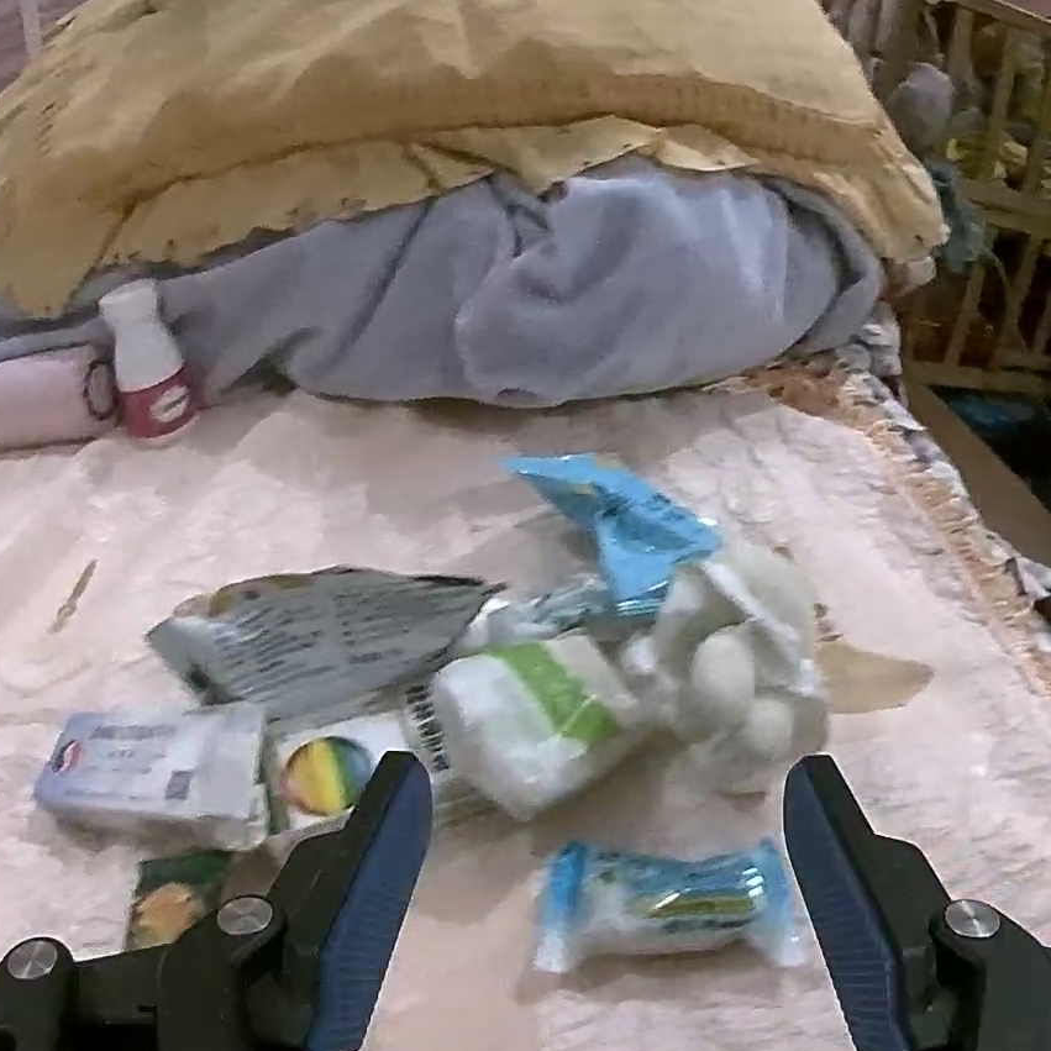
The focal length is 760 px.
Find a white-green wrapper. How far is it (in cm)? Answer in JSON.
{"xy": [537, 715], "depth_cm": 25.4}
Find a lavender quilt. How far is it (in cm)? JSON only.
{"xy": [593, 289], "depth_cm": 37.3}
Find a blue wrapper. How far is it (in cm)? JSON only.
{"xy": [630, 518], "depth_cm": 33.7}
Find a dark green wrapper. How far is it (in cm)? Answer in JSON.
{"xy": [173, 900], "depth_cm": 20.7}
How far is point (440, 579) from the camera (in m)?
0.266
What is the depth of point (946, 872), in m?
0.234
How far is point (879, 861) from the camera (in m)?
0.089
